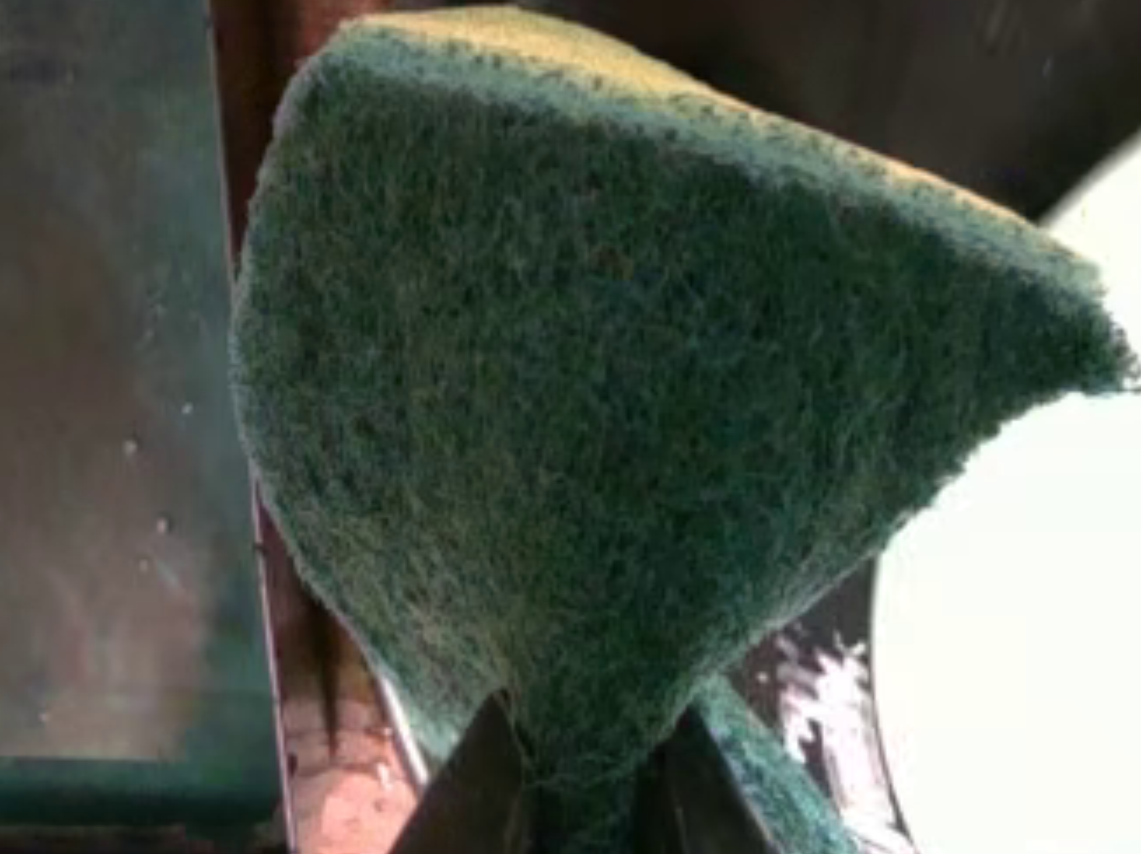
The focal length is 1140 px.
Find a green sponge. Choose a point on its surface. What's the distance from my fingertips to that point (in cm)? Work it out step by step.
Where the fingertips would meet: pixel (571, 754), depth ≈ 9.5 cm
Green sponge: pixel (642, 337), depth ≈ 8.0 cm
Ahead = object depth - fingertip depth = 8.0 - 9.5 = -1.5 cm
Right of the fingertips ≈ 0.5 cm
Down from the fingertips ≈ -3.5 cm
Total distance = √(ahead² + right² + down²) = √((-1.5)² + 0.5² + (-3.5)²) = 3.8 cm
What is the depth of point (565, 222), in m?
0.08
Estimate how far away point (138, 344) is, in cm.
20.1
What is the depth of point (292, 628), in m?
0.21
